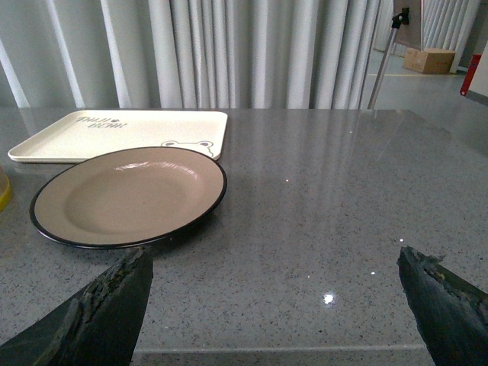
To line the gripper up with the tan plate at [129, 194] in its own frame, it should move 16.3 cm left and 14.1 cm down.
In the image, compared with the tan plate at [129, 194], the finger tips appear lower.
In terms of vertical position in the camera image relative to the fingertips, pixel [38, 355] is further down.
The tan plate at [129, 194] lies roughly 34.5 cm from the fingertips.
